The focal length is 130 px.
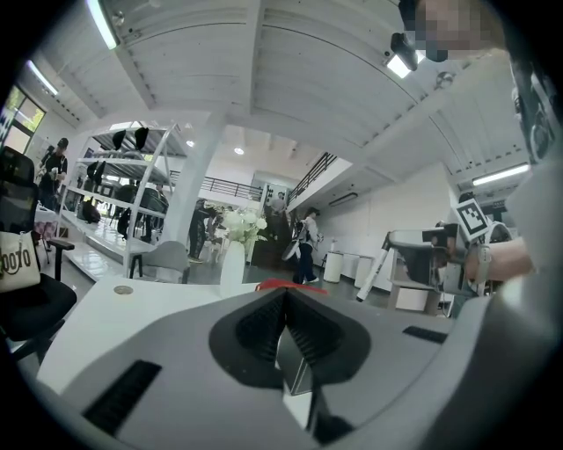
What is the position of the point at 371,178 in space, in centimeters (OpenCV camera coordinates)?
(214.6, -110.6, 277.1)

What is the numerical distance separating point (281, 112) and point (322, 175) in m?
1.98

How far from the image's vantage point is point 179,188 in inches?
49.76

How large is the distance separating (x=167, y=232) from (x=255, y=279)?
1.59 meters

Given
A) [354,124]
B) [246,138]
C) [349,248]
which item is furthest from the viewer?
[246,138]

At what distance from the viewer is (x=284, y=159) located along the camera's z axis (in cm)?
722.5

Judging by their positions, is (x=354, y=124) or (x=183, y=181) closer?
(x=183, y=181)

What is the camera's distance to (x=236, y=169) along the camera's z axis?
6633 millimetres

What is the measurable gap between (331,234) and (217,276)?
3896 millimetres

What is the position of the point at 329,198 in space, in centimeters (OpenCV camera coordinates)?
(156.6, -88.6, 427.8)

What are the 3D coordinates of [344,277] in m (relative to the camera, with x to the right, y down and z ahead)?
(1.797, 1.546, 3.527)

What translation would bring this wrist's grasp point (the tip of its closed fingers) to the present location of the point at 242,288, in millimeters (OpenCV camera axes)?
(-181, 224, 415)

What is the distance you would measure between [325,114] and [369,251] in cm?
306.0

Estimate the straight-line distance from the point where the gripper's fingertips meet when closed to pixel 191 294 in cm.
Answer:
42.8

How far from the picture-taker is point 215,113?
1.45 meters

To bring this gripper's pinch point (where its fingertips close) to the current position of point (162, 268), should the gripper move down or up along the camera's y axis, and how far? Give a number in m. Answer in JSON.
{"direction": "down", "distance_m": 0.425}

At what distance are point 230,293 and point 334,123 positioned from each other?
2.37 m

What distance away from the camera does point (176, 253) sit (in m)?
1.09

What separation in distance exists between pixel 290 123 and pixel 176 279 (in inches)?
103.31

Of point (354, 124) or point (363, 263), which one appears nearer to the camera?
point (354, 124)

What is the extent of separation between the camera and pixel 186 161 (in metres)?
1.31

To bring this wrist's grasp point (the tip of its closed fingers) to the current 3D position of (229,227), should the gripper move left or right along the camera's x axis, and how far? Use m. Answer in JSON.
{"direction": "left", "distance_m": 0.183}

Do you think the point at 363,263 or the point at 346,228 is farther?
the point at 346,228

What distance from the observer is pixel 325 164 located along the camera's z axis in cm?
359.1

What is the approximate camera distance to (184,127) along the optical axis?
12.282 ft

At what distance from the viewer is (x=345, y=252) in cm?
373.5

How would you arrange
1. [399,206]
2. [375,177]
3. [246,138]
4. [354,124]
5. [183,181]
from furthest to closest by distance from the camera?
[246,138] > [375,177] > [399,206] > [354,124] > [183,181]
